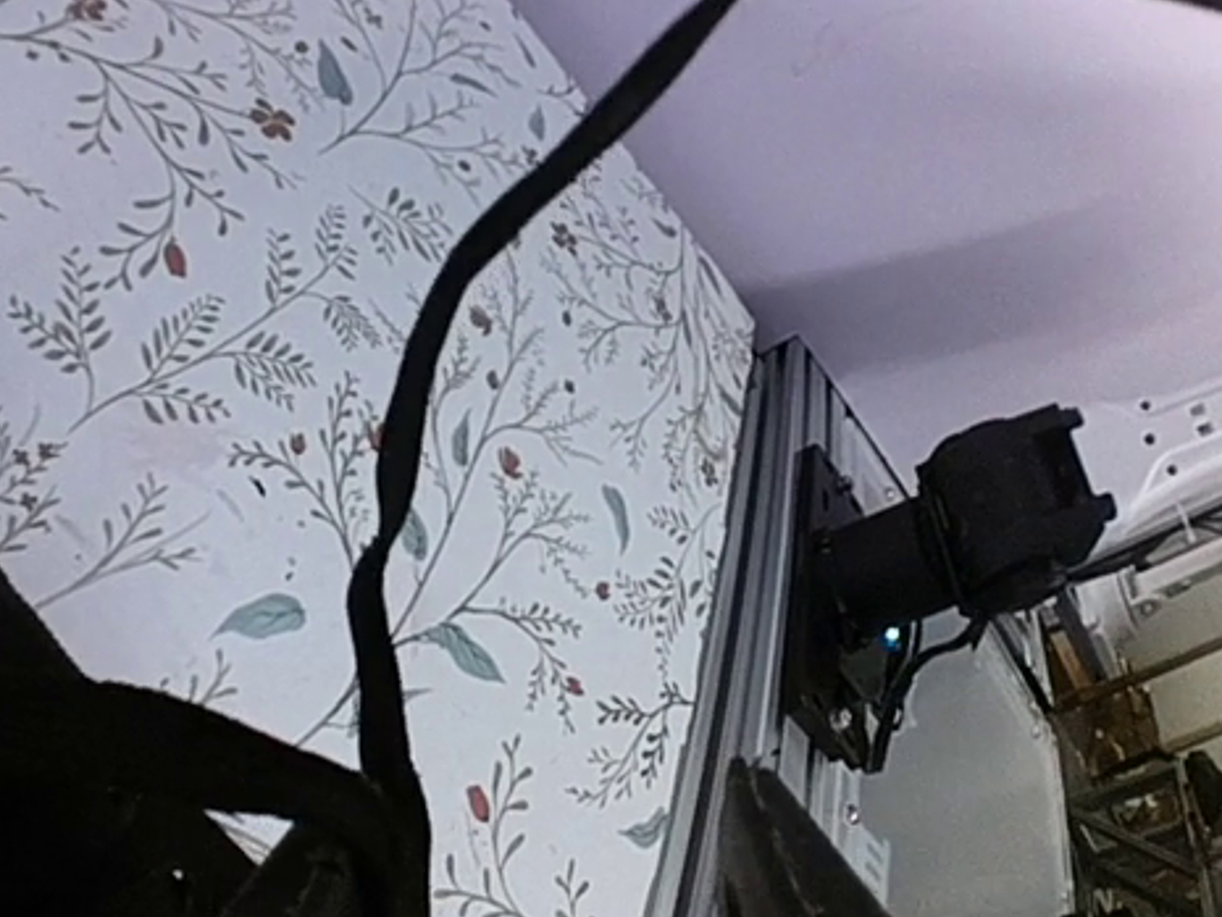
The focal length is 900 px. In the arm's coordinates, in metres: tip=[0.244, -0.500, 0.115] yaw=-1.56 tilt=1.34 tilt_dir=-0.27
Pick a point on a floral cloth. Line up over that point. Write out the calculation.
Floral cloth: pixel (124, 98)
Spot straight below the gripper: (144, 867)
Error right in the image ≈ -0.072 m
Error up in the image ≈ 0.192 m
Image right, in the arm's axes = (cos(yaw), sin(yaw)) = (cos(-1.56), sin(-1.56)) = (0.011, -1.000)
Image up, in the arm's axes = (-sin(yaw), cos(yaw)) = (1.000, 0.011)
Move = error right × image right + error up × image up = -0.072 × (0.011, -1.000) + 0.192 × (1.000, 0.011) = (0.191, 0.074) m
Target = tip + move = (0.244, -0.500) + (0.191, 0.074) = (0.435, -0.426) m
Length of the move = √(0.191² + 0.074²) = 0.205 m
Lined up before moving (within 0.02 m)? 0.205 ≥ 0.02, so no
